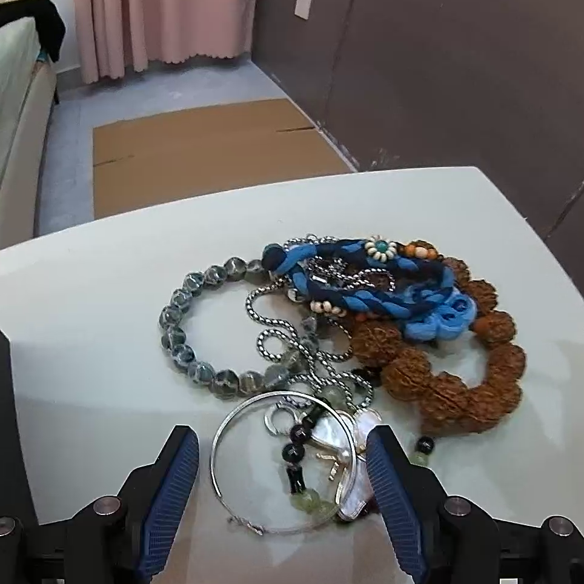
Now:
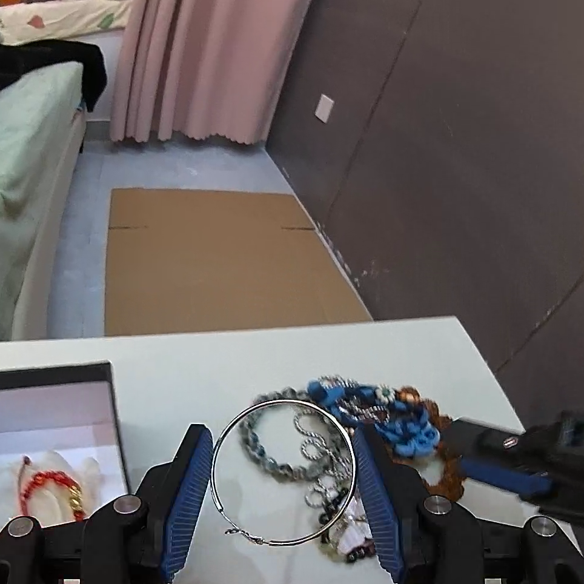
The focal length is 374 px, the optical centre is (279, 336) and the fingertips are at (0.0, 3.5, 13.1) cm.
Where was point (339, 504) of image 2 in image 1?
[315, 428]
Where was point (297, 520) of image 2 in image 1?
[253, 456]
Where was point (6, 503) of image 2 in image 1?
out of view
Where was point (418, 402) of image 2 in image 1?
[435, 258]
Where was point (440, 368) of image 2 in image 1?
[464, 220]
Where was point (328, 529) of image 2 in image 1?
[301, 470]
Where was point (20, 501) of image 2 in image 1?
out of view
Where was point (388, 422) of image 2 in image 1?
[392, 292]
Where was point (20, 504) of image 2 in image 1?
out of view
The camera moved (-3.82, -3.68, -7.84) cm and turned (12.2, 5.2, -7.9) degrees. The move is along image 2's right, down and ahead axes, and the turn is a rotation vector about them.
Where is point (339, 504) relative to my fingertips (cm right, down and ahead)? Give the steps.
Match in image 1: (315, 428)
Lens distortion: noticeable, but triangulation still works here
With the camera's turn undone = (315, 428) rotated by (-12.2, -5.2, 7.9) degrees = (263, 520)
Disparity in x = 263 - 339 = -76 px
Pixels from centre = 263 - 279 = -16 px
Depth = (focal length × move right - pixels from centre × move ahead) / disparity = (374 × (-3.82) - (-16) × (-7.84)) / (-76) = (-1428.68 - 125.44) / (-76) = -1554.12 / (-76) = 20.4 cm
Right of the camera ≈ 3.6 cm
Down from the camera ≈ 10.0 cm
Offset = (right, down, depth) - fingertips = (3.6, 10.0, 20.4) - (0.0, 3.5, 13.1) = (3.6, 6.5, 7.3) cm
Between the fingers? no
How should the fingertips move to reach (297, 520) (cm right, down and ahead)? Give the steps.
Match in image 1: (253, 456)
Lens distortion: noticeable, but triangulation still works here
With the camera's turn undone = (253, 456) rotated by (-12.2, -5.2, 7.9) degrees = (190, 546)
Disparity in x = 190 - 297 = -107 px
Pixels from centre = 190 - 279 = -89 px
Depth = (focal length × move right - pixels from centre × move ahead) / disparity = (374 × (-3.82) - (-89) × (-7.84)) / (-107) = (-1428.68 - 697.76) / (-107) = -2126.44 / (-107) = 19.9 cm
Right of the camera ≈ 1.0 cm
Down from the camera ≈ 10.7 cm
Offset = (right, down, depth) - fingertips = (1.0, 10.7, 19.9) - (0.0, 3.5, 13.1) = (1.0, 7.2, 6.8) cm
Between the fingers? no
